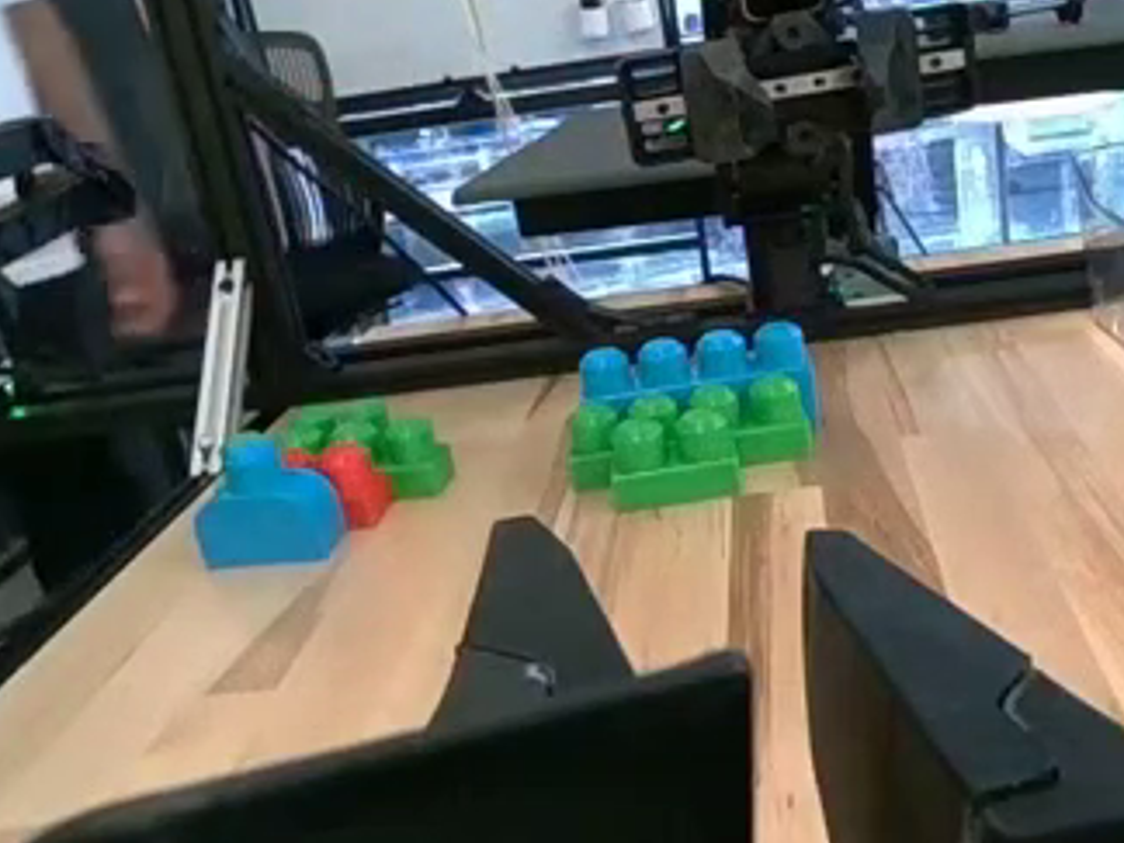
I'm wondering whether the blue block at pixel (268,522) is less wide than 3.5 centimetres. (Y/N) N
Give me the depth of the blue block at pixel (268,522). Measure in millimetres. Approx. 548 millimetres
